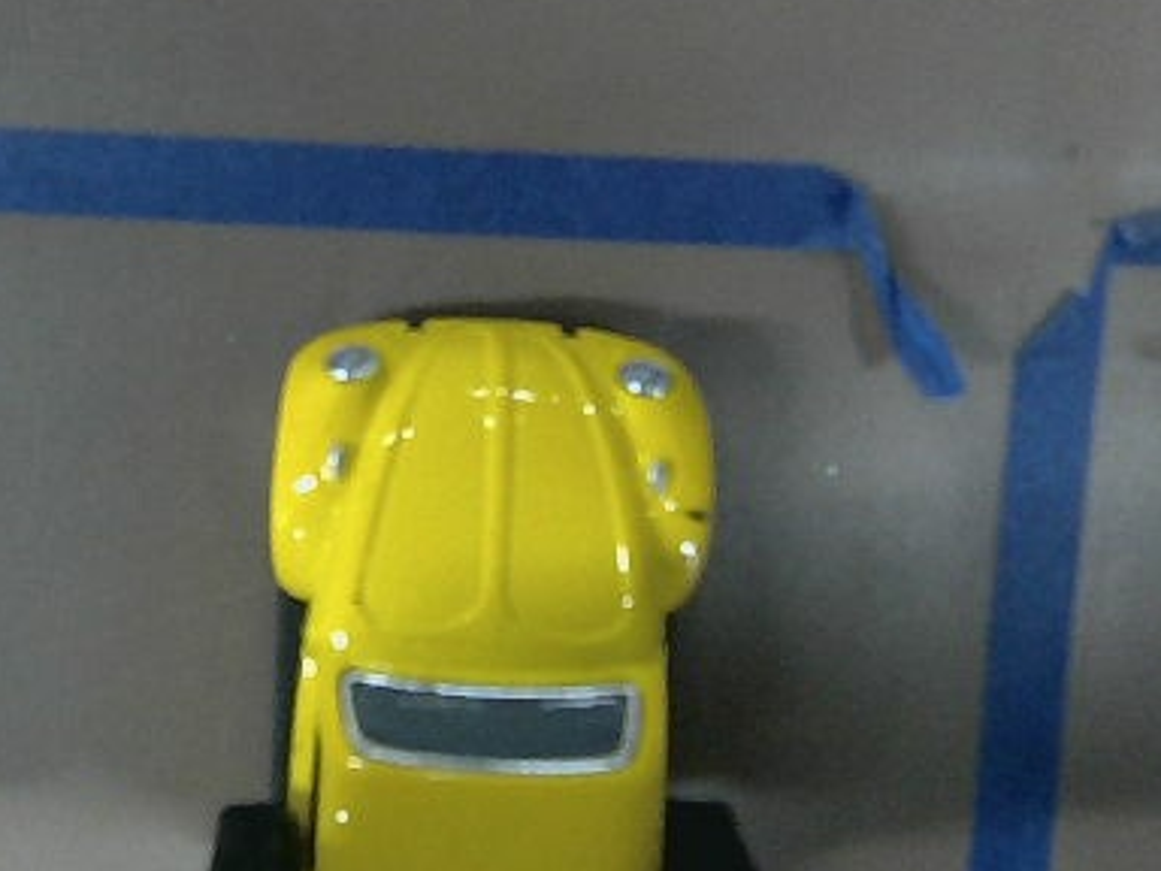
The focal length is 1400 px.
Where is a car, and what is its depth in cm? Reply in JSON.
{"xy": [491, 609], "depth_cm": 14.0}
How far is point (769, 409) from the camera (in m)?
0.171
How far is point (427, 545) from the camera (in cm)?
14.2
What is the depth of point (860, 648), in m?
0.174
